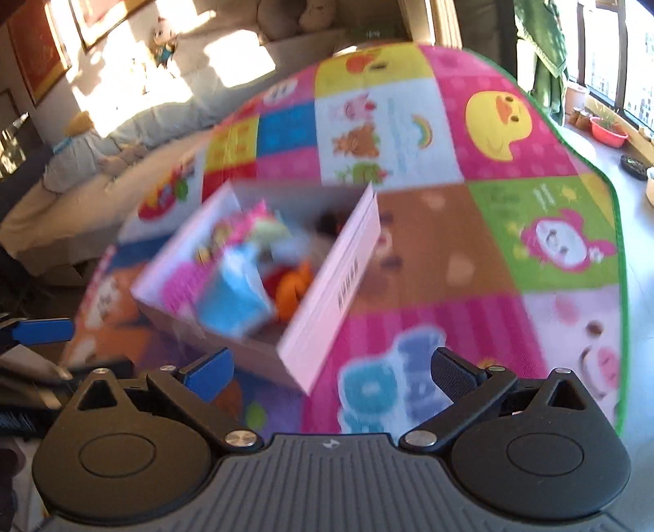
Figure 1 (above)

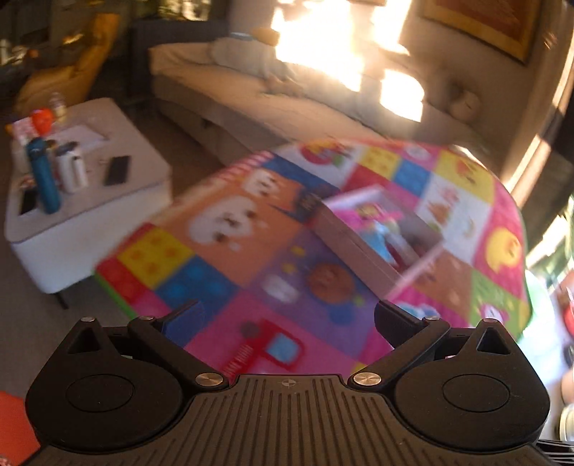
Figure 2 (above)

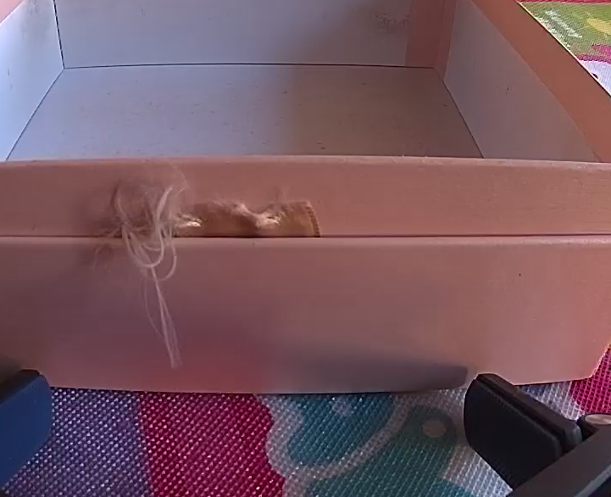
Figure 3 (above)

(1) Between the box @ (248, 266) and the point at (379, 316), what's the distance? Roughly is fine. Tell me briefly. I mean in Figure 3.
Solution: They're about 0.03 m apart.
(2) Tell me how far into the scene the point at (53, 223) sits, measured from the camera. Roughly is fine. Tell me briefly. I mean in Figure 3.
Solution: About 0.12 m.
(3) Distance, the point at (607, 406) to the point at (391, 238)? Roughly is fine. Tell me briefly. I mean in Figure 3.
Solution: The distance is about 0.09 m.
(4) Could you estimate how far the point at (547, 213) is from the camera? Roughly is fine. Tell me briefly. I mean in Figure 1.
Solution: Roughly 0.31 m from the viewpoint.
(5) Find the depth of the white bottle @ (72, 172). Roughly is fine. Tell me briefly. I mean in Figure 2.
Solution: Depth: 0.58 m.
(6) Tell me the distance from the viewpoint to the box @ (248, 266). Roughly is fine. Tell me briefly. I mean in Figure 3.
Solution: Close to 0.13 m.
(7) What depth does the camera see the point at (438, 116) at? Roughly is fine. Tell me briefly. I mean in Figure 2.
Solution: 1.15 m, roughly.
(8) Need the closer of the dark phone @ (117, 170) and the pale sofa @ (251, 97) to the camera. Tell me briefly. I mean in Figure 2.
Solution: That's the dark phone.
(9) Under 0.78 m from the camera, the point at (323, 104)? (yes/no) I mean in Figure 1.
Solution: yes
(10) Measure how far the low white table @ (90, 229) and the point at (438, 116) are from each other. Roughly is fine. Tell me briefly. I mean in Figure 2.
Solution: It comes to 1.58 m.
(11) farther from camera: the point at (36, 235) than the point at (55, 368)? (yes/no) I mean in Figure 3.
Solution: no
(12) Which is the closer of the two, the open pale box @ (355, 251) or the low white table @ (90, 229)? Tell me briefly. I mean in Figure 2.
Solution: It's the open pale box.
